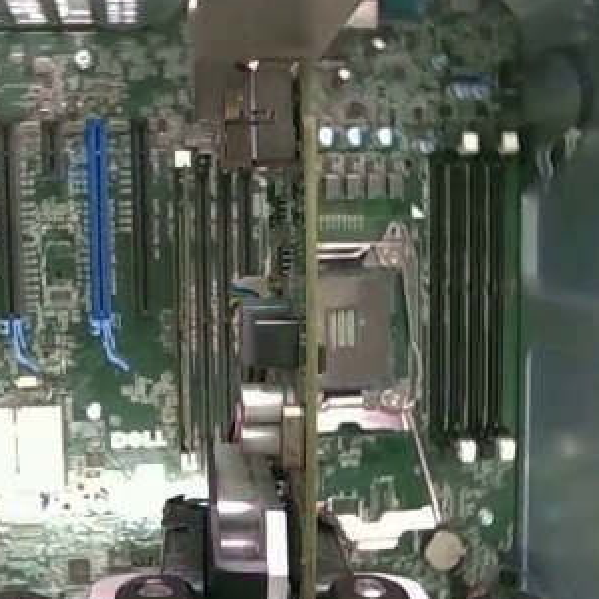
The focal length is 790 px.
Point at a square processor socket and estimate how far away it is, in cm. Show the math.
Pixel: (355, 293)
Edges: (359, 263), (359, 391)
Apparent span = 391 - 263 = 128 px
True span ≈ 6.2 cm
Distance = focal length × true span / apparent span = 790 × 6.2 / 128 = 38.3 cm
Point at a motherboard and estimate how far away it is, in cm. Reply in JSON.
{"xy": [58, 247], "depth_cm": 36.5}
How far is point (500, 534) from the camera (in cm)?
39.6
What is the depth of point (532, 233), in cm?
38.1
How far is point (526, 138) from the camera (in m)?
0.376
